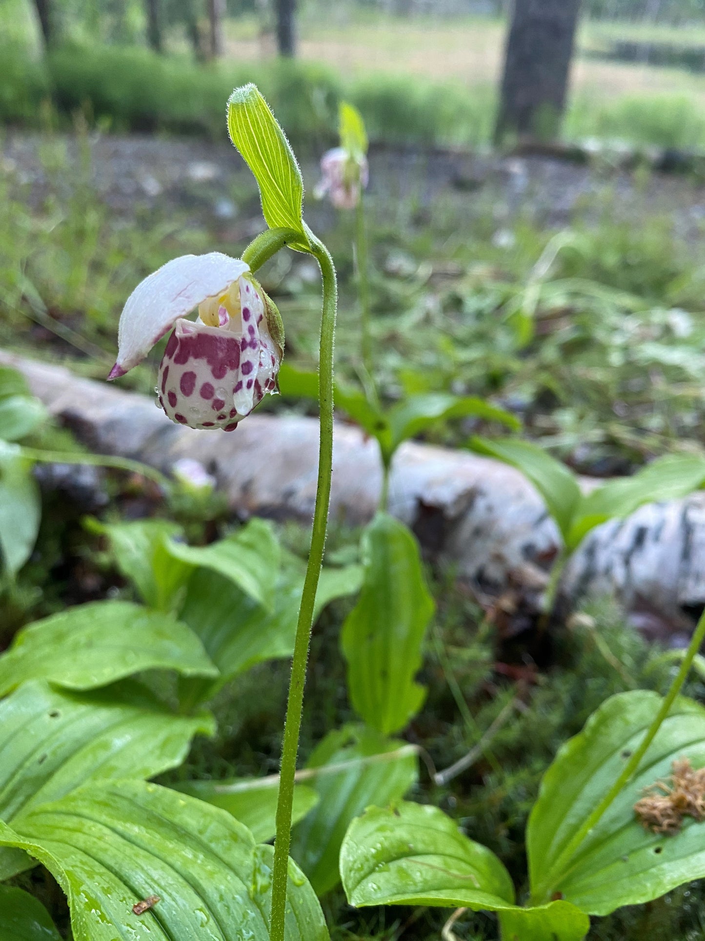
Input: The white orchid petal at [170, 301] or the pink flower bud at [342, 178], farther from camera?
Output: The pink flower bud.
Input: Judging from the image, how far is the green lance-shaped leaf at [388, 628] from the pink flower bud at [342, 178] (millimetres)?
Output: Around 181mm.
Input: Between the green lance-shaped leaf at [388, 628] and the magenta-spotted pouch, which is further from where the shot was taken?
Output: The green lance-shaped leaf.
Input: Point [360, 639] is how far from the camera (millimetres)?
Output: Around 232mm.
